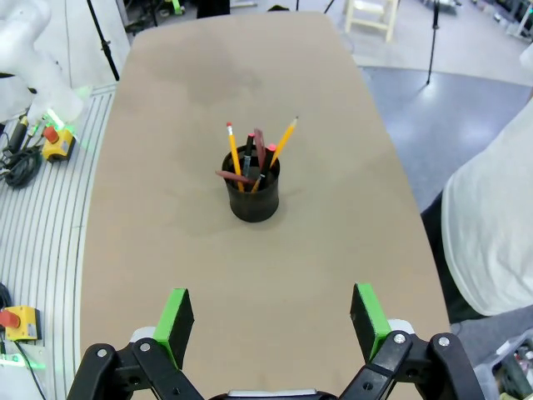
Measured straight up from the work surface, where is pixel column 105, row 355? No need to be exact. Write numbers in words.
three hundred fifty-three millimetres
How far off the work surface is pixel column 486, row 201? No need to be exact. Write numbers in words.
forty-eight millimetres
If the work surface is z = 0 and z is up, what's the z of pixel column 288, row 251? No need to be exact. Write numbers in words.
zero millimetres
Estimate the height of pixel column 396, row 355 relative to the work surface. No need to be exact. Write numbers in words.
three hundred fifty-one millimetres
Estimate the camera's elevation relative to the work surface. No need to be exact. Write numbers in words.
four hundred fifty millimetres
